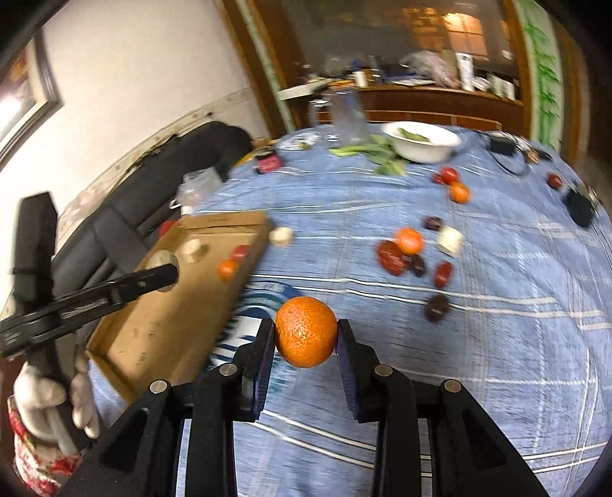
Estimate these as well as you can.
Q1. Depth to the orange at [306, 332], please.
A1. It's about 0.105 m away.

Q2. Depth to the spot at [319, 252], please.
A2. It's about 0.294 m away.

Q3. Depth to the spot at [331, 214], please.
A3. It's about 0.337 m away.

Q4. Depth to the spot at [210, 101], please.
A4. It's about 1.212 m away.

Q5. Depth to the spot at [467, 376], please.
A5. It's about 0.143 m away.

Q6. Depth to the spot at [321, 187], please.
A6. It's about 0.396 m away.

